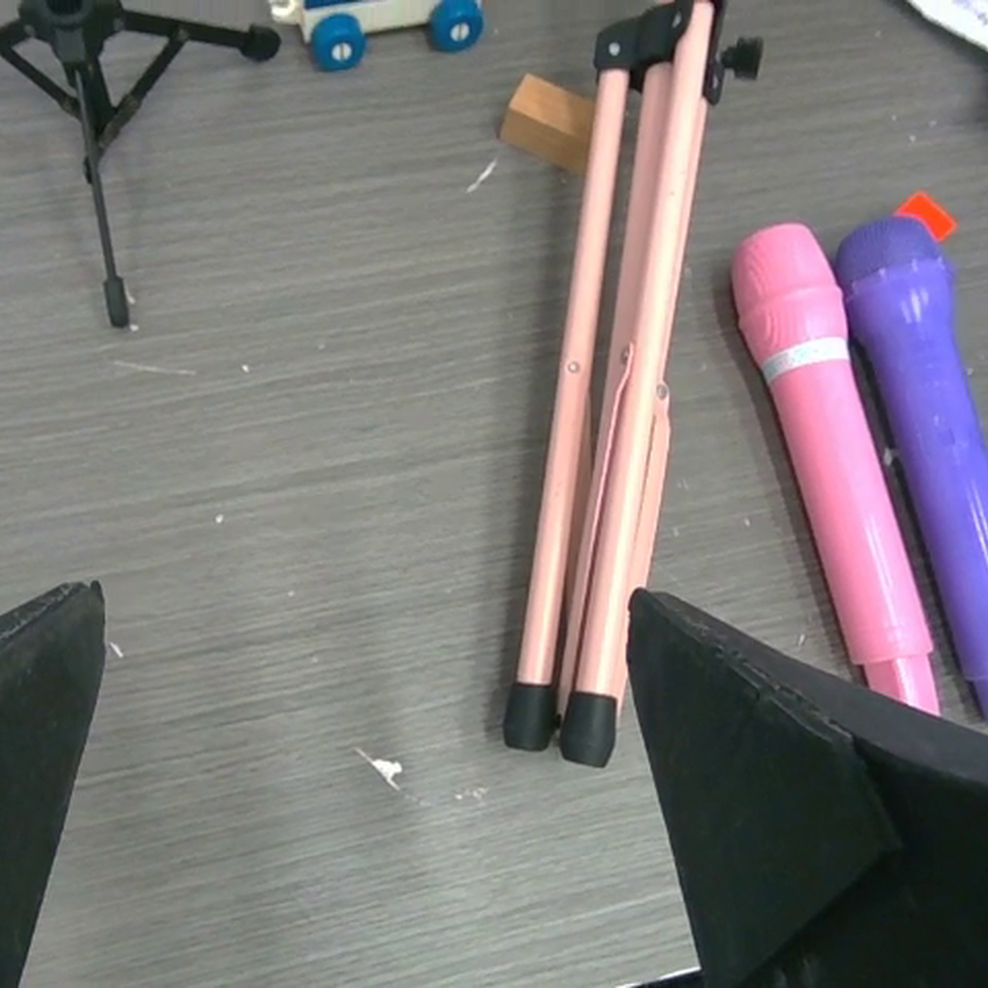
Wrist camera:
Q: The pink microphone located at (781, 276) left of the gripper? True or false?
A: False.
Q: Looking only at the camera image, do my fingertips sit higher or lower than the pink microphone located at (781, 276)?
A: Lower.
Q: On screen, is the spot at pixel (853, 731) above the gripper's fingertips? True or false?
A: False.
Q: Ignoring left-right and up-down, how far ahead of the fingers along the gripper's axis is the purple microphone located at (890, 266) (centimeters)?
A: 25.7 cm.
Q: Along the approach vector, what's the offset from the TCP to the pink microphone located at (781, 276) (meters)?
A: 0.250 m.
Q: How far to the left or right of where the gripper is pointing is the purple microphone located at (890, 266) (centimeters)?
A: 23.6 cm to the right.
